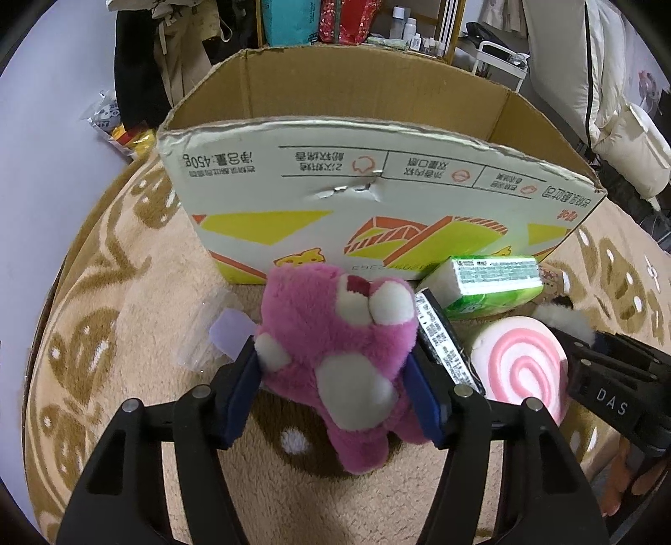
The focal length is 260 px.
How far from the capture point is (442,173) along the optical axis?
0.286 feet

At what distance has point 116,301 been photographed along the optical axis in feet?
0.542

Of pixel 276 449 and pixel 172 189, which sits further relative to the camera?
pixel 172 189

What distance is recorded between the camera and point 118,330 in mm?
144

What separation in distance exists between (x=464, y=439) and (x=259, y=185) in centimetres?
10.6

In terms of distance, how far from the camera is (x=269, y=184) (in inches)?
3.51

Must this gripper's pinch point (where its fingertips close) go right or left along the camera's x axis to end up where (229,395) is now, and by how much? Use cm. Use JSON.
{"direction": "left", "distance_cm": 3.3}

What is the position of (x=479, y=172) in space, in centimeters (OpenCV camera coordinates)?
(5.9, -4.0, 8.6)

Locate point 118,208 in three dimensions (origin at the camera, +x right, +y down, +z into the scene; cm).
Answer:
(-25.0, -7.6, 22.0)

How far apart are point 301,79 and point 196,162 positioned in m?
0.145

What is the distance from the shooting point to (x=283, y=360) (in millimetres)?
101

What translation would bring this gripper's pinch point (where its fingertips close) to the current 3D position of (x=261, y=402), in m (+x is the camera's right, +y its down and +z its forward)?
(-0.040, 0.040, 0.002)

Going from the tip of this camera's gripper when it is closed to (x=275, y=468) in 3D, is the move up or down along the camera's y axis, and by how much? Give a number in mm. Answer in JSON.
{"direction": "down", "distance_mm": 75}

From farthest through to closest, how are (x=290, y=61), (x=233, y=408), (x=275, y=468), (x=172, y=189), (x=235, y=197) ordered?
(x=172, y=189) → (x=290, y=61) → (x=275, y=468) → (x=235, y=197) → (x=233, y=408)

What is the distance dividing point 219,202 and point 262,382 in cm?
7.9

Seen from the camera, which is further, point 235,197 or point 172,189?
point 172,189

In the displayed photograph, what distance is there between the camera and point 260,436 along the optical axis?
0.123m

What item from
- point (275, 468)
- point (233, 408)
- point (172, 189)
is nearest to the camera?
point (233, 408)

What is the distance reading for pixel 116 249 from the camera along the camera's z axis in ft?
0.618

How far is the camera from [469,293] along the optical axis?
0.380 ft

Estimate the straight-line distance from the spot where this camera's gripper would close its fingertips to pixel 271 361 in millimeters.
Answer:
39

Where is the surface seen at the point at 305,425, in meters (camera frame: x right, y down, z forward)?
(-0.015, 0.086, 0.128)

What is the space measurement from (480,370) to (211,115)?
0.193 metres

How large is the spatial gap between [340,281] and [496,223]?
0.090m

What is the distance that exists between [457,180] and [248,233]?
0.308ft

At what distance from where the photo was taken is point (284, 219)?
0.107 meters
